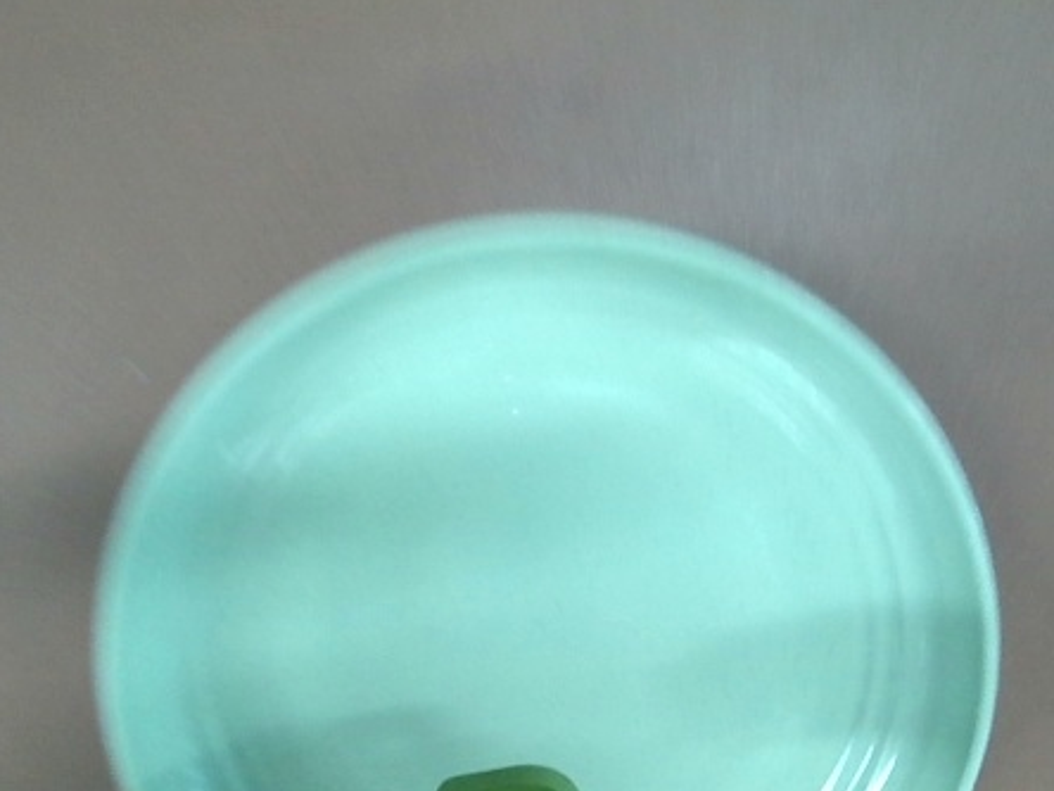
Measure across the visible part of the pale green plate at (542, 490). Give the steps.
Actual size ≈ 20.2 cm
Edges: (100, 591), (990, 583)
Size in pixels = √((990 - 100)² + (591 - 583)²) = 890 px
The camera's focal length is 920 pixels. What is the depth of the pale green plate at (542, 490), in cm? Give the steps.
Distance = focal length · actual size / size in pixels = 920 · 20.2 / 890 = 20.9 cm
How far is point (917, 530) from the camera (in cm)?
21.3
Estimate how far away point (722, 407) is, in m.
0.214
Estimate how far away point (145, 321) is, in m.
0.214
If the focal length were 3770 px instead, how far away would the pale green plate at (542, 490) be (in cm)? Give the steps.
Distance = focal length · actual size / size in pixels = 3770 · 20.2 / 890 = 85.6 cm
